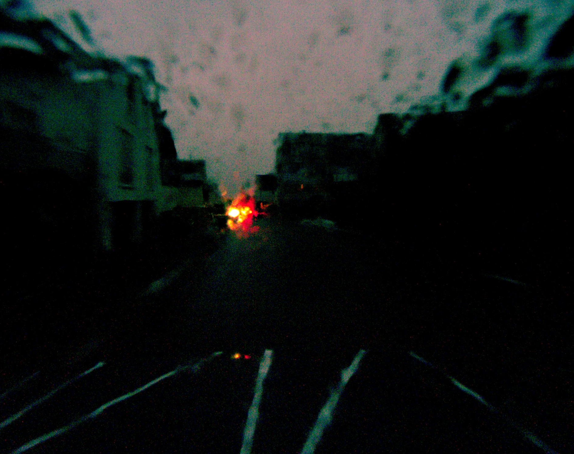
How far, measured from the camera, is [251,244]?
12.8 metres

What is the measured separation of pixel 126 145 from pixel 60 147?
10.3 feet

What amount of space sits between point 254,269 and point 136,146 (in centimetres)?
861

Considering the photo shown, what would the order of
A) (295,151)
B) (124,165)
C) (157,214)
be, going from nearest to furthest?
(124,165) < (157,214) < (295,151)

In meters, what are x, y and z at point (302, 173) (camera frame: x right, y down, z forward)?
(2.49, -8.48, 44.31)

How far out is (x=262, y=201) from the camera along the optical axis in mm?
68931

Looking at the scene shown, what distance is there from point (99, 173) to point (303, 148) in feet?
124

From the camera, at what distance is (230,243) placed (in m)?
13.7

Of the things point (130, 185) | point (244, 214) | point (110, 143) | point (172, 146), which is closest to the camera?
point (110, 143)

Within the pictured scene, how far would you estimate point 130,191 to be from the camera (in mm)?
11343

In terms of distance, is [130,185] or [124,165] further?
[130,185]

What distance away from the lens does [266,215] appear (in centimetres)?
4064

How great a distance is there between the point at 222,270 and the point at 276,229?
13.8 m

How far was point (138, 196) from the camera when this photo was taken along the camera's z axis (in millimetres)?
12377

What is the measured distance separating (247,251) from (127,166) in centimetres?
627

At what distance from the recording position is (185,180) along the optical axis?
45.7 meters

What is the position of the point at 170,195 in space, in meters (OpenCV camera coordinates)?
(-10.51, -2.80, 24.43)

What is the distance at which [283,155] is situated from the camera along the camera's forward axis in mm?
43192

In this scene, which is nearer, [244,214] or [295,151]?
[295,151]

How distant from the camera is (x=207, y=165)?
166ft

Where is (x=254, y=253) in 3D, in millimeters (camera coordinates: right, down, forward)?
(-1214, 989, 10418)

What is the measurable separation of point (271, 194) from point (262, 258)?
61.9m
